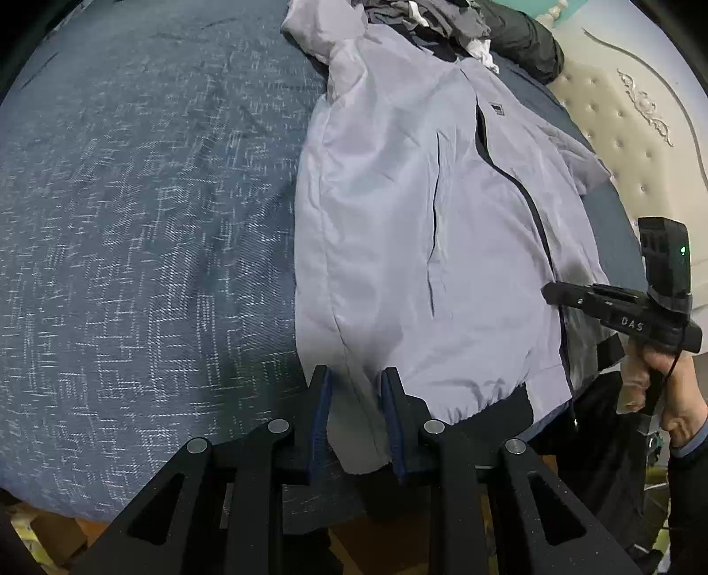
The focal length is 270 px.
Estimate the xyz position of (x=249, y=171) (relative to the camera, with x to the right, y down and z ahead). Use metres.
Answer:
(-0.070, -0.090, 0.158)

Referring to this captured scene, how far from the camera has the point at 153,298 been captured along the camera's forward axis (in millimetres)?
115

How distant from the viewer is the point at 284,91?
0.607ft

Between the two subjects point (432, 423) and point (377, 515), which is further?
point (377, 515)

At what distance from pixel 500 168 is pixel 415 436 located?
30.7 centimetres

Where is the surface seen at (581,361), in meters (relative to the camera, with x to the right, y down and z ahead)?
(0.247, 0.060, 0.220)

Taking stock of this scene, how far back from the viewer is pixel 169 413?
0.340 ft

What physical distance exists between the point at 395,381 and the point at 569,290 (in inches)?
8.58

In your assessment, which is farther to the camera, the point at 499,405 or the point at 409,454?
the point at 499,405

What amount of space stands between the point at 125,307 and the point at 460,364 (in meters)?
0.196

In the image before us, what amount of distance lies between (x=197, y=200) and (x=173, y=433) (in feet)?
0.431

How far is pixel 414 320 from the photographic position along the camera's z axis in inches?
5.98

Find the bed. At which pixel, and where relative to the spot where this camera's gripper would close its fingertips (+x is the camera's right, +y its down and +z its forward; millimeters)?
(146, 221), offset (-122, -84, -9)

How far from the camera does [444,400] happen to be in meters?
0.151

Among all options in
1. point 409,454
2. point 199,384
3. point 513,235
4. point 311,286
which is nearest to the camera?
point 409,454

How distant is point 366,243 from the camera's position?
152mm

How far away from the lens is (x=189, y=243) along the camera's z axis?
13.0 centimetres

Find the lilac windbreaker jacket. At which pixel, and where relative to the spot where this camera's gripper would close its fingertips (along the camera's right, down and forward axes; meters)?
[398,212], offset (0.028, -0.093, 0.034)

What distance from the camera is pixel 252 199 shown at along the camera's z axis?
0.153 meters
